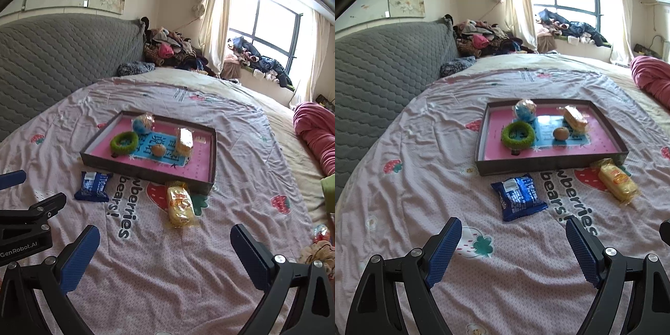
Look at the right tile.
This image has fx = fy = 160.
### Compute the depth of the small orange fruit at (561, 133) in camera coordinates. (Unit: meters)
0.305 m

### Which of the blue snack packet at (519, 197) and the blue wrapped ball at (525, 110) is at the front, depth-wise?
the blue snack packet

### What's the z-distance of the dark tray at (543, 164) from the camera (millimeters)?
273 mm

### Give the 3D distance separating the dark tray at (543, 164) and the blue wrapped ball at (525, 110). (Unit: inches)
5.8 in

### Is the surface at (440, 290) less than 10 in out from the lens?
yes

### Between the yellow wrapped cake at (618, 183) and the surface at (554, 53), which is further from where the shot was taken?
the surface at (554, 53)

